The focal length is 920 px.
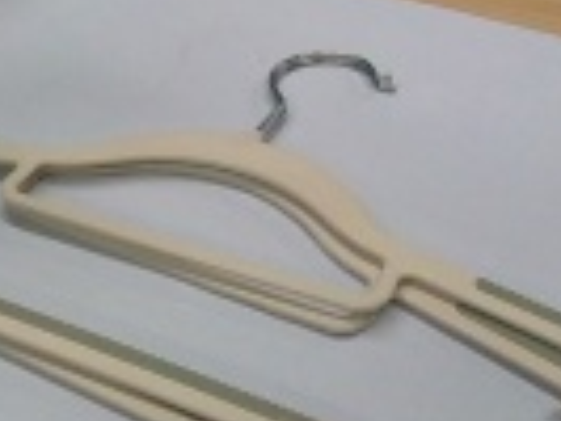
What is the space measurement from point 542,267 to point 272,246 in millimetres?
92

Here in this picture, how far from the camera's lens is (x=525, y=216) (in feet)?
1.119

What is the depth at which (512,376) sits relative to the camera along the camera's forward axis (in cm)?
28.6

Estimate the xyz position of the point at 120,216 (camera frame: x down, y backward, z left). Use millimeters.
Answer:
(2, -347, 62)

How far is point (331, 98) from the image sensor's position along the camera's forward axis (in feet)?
1.326

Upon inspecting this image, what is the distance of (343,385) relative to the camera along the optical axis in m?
0.284

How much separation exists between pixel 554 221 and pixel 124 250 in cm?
15.4

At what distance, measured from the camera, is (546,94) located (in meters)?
0.400

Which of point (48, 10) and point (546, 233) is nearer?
point (546, 233)

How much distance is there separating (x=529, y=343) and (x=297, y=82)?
0.171 meters

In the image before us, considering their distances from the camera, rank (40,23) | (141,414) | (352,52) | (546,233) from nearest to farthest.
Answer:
(141,414)
(546,233)
(352,52)
(40,23)

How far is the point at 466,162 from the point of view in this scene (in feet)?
1.203

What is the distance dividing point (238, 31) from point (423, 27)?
0.296 feet

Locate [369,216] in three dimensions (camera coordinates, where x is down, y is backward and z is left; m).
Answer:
(0.002, -0.343, -0.032)

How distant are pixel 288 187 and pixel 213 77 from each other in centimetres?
9.2

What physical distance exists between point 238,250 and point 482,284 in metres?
0.084

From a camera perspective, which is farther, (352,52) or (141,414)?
(352,52)

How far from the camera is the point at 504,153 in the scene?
37.1cm

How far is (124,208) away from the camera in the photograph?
1.148 feet

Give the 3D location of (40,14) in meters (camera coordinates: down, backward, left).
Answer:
(-0.105, -0.473, 0.128)

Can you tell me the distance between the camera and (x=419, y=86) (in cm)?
41.0

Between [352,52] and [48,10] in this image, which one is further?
[48,10]

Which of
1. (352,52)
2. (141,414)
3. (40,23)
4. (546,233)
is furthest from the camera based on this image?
(40,23)
